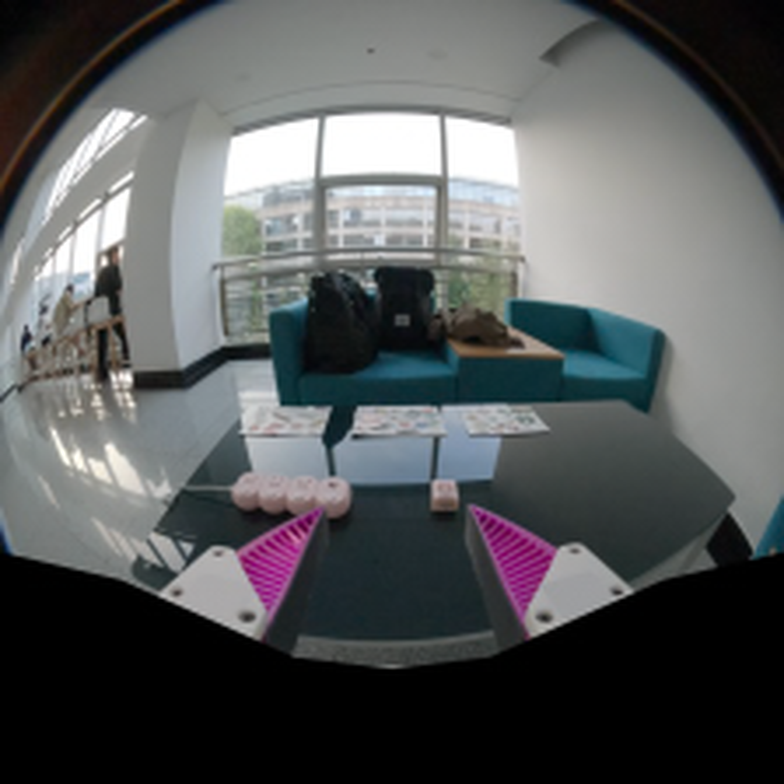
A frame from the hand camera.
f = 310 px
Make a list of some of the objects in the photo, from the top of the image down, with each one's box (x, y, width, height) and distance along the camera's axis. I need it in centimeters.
black backpack: [374, 266, 60, 84]; 139.8 cm
black backpack: [304, 273, 74, 101]; 105.9 cm
teal sofa: [504, 298, 161, 115]; 143.0 cm
brown bag: [434, 304, 88, 42]; 113.9 cm
wooden side table: [444, 329, 120, 73]; 108.0 cm
printed paper card: [242, 406, 90, 32]; 70.1 cm
printed paper card: [350, 406, 98, 32]; 70.7 cm
printed paper card: [462, 406, 88, 32]; 72.1 cm
pink cube: [231, 472, 35, 39]; 42.3 cm
pink cube: [259, 472, 31, 42]; 42.3 cm
pink cube: [315, 476, 39, 42]; 42.4 cm
pink cube: [287, 476, 31, 38]; 42.9 cm
pink cube: [430, 480, 28, 31]; 44.0 cm

